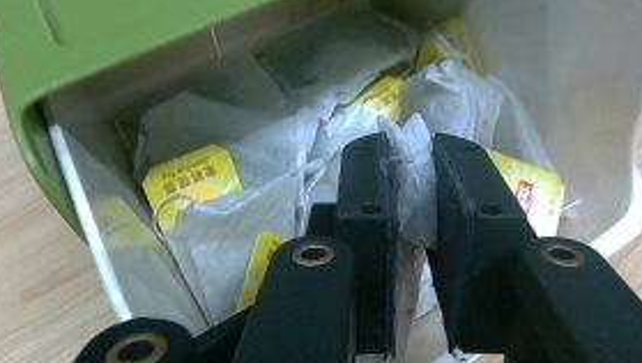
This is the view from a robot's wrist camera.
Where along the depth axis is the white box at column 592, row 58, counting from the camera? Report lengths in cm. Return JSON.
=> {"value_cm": 13.5}
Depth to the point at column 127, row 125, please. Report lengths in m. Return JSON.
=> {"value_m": 0.182}
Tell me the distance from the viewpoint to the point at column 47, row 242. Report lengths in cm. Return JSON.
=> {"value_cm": 23.9}
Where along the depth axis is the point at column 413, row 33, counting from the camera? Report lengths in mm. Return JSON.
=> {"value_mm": 193}
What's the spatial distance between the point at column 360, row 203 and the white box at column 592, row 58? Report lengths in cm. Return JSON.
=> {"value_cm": 9.6}
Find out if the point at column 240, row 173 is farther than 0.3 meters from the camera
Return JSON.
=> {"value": false}
